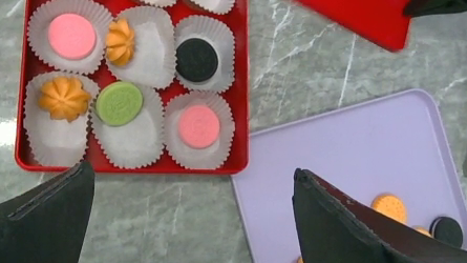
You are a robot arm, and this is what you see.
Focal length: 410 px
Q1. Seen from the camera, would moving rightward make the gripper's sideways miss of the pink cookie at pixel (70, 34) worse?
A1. Yes

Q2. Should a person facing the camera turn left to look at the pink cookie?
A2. No

